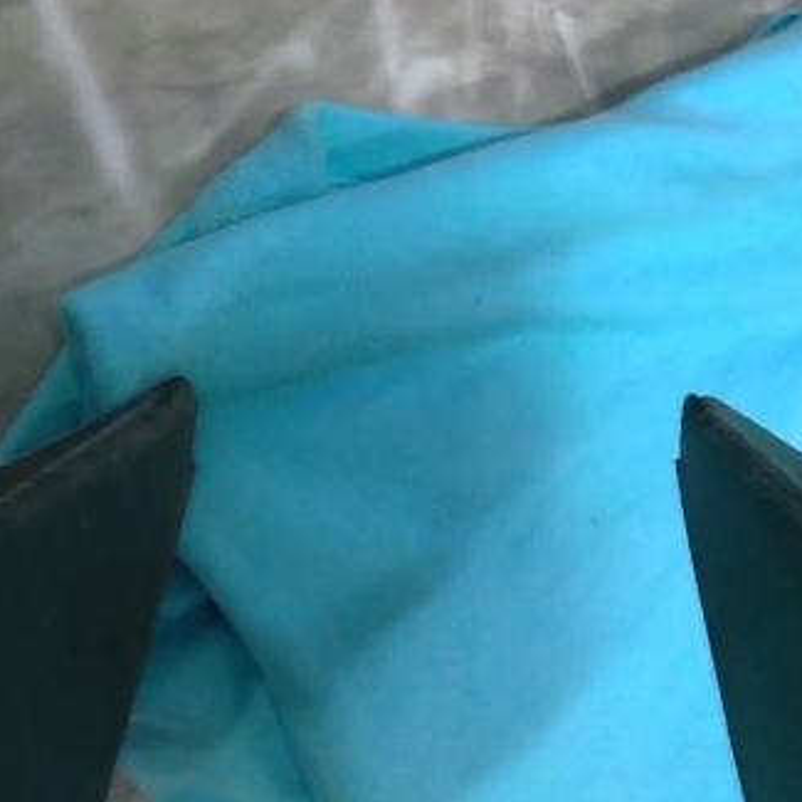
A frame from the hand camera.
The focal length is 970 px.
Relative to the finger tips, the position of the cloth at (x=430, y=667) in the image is lower.
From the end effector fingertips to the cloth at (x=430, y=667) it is 5 cm.
